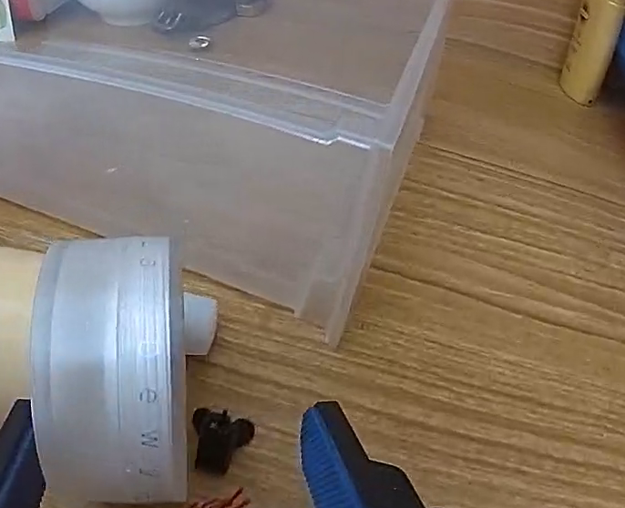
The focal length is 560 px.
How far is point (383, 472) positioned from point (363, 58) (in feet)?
0.78

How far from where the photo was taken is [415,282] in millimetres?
210

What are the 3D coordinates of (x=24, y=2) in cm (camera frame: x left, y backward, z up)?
(17.7, -30.4, 16.8)

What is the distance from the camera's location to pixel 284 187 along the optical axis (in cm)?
15.2

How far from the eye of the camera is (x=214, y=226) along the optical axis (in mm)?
175

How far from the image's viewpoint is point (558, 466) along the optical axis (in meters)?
0.16

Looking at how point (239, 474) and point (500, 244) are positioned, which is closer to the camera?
point (239, 474)

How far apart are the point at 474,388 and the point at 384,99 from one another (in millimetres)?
168

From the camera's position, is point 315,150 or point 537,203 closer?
point 315,150

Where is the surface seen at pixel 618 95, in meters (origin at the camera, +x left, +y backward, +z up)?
(-0.244, -0.380, 0.120)

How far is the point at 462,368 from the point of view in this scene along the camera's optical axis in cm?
18.6

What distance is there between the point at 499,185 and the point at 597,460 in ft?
0.46

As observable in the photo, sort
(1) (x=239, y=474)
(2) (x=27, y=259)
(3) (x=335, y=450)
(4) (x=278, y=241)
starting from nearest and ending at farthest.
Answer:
(3) (x=335, y=450)
(2) (x=27, y=259)
(1) (x=239, y=474)
(4) (x=278, y=241)

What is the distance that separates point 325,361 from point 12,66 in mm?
139

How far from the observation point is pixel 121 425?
4.07 inches

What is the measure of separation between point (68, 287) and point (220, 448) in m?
0.06

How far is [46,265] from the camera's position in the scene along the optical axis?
0.12m

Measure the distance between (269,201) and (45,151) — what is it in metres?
0.09

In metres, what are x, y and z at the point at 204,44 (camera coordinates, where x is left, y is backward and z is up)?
(0.059, -0.312, 0.124)

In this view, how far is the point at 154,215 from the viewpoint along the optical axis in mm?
183

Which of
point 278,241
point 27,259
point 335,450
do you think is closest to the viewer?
point 335,450

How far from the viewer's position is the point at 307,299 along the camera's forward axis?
0.18 metres

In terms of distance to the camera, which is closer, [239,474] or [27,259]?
[27,259]
